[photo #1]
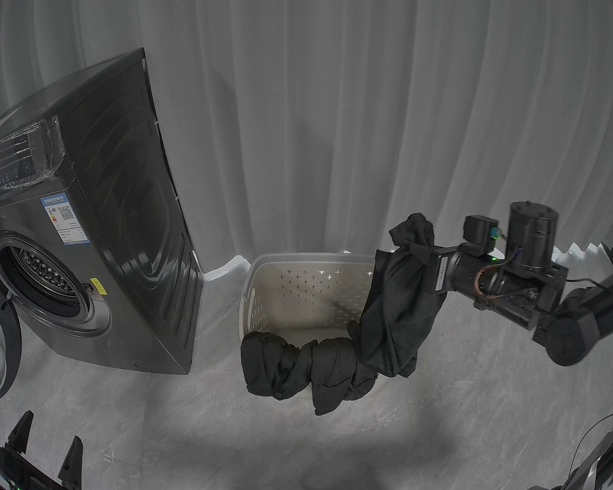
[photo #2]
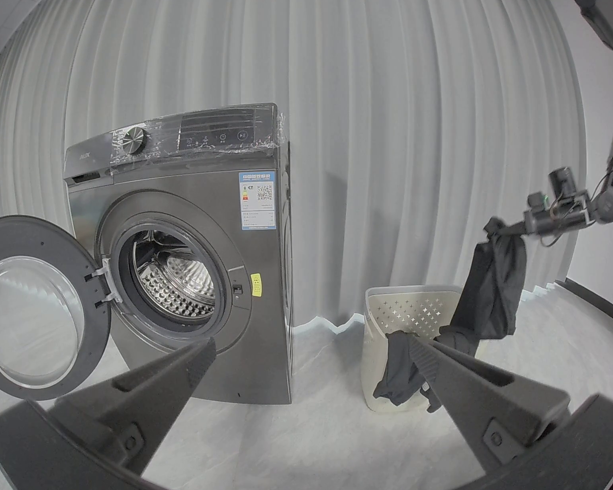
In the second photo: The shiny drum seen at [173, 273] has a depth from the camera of 29.3in.
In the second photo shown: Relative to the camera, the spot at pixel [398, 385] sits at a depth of 16.5in.
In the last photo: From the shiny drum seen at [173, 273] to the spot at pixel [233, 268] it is 18.9in.
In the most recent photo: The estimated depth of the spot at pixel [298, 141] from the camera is 29.2in.
